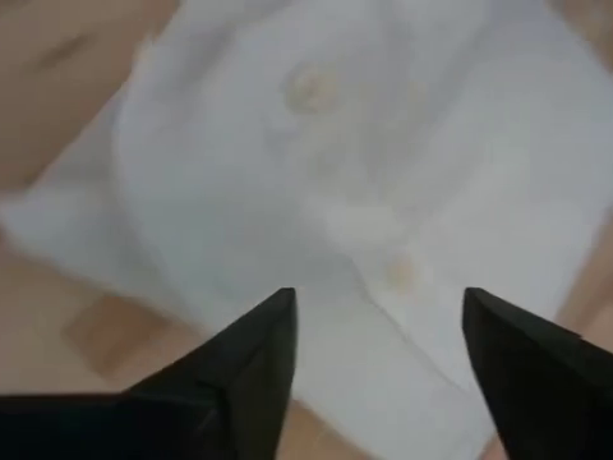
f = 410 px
which of the spot at pixel (65,37) and the spot at pixel (233,391) does the camera see from farther away
the spot at pixel (65,37)
I want to know how far the spot at pixel (88,224) is from the camera.
0.189 meters
What's the straight distance from the spot at pixel (88,224) over to the spot at pixel (356,77)?
0.152 meters
Tell me: the spot at pixel (356,77) or the spot at pixel (515,230), which is nearer the camera?
the spot at pixel (356,77)
